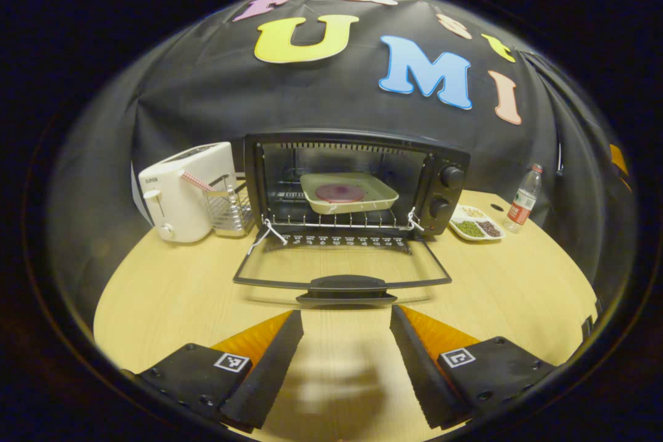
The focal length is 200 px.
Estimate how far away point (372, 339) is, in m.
0.192
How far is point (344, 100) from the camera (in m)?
0.471
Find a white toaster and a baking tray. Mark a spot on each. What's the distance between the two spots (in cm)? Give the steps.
White toaster: at (177, 201), depth ≈ 25.0 cm
Baking tray: at (379, 198), depth ≈ 32.9 cm
Gap across the image ≈ 34.7 cm
Depth gap = 32.9 − 25.0 = 7.9 cm
Straight-line distance = √(gap across the image² + depth gap²) = √(34.7² + 7.9²) = 35.6 cm
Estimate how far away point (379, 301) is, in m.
0.219
